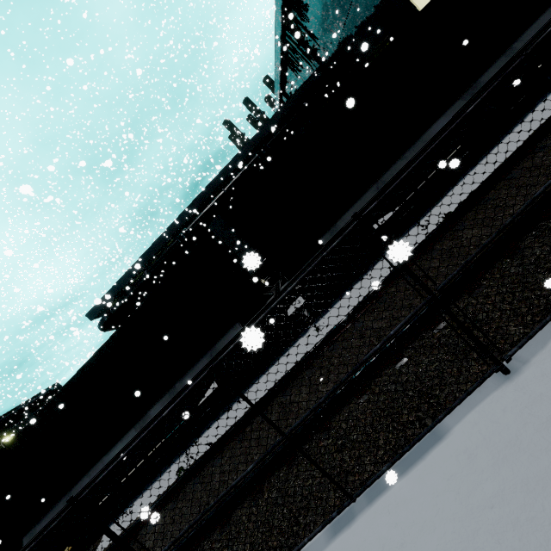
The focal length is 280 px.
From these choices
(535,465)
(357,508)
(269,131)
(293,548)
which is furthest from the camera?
(269,131)

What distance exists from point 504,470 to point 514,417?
1.57 feet

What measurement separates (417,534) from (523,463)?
3.37 ft

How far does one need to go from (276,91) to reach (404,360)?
121 feet

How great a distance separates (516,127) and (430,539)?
9.62 metres

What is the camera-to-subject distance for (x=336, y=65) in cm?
2311

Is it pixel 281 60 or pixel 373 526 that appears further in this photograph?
pixel 281 60

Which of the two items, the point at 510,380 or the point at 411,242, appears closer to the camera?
the point at 510,380

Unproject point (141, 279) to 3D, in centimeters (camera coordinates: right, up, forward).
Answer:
(-1188, -34, 2445)

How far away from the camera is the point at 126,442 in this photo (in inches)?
332

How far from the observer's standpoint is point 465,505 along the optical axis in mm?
2201

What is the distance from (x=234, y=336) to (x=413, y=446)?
19.2ft

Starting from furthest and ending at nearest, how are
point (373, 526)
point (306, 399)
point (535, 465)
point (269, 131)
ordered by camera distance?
point (269, 131) > point (306, 399) > point (373, 526) > point (535, 465)

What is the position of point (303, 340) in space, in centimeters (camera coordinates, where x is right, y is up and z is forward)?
(79, -184, 780)

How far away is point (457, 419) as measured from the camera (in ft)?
9.16

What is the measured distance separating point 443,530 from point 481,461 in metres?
0.63

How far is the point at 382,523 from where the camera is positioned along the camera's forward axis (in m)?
2.58

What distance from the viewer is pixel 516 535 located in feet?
6.12

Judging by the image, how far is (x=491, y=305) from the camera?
345 centimetres

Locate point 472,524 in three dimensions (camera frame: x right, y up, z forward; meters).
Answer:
(1.48, -1.87, 2.07)

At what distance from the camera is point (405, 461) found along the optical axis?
9.47 ft

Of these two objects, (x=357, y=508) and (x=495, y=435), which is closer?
(x=495, y=435)

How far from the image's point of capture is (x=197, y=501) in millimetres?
5469
